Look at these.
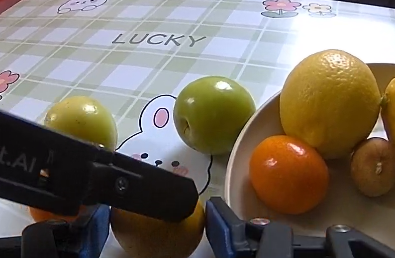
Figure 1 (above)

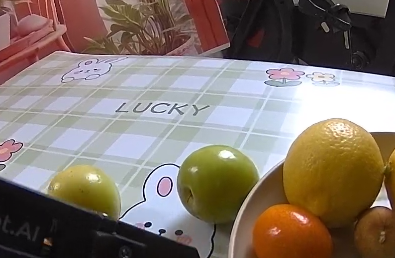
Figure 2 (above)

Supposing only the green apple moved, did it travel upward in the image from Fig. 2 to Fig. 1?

Yes

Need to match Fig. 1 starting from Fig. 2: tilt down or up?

Down

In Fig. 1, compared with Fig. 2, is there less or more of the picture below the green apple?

More

